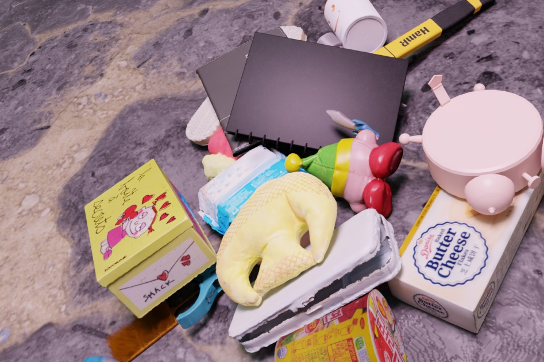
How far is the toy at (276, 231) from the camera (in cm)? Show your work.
Opposite edges: (217, 278), (334, 197)
Actual span ≈ 16.3 cm
Span in the image = √((334 − 217)² + (278 − 197)²) = 142 px
Focal length ≈ 530 px
Distance from the camera = focal length × actual span / span in the image = 530 × 16.3 / 142 = 60.8 cm
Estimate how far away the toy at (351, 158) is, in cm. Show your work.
Opposite edges: (288, 154), (389, 215)
Actual span ≈ 15.0 cm
Span in the image = √((389 − 288)² + (215 − 154)²) = 118 px
Distance from the camera = focal length × actual span / span in the image = 530 × 15.0 / 118 = 67.4 cm
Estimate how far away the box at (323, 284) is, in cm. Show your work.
Opposite edges: (231, 337), (392, 226)
Actual span ≈ 21.7 cm
Span in the image = √((392 − 231)² + (337 − 226)²) = 196 px
Distance from the camera = focal length × actual span / span in the image = 530 × 21.7 / 196 = 58.7 cm
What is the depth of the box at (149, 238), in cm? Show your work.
Opposite edges: (105, 191), (175, 291)
Actual span ≈ 16.1 cm
Span in the image = √((175 − 105)² + (291 − 191)²) = 122 px
Distance from the camera = focal length × actual span / span in the image = 530 × 16.1 / 122 = 69.9 cm
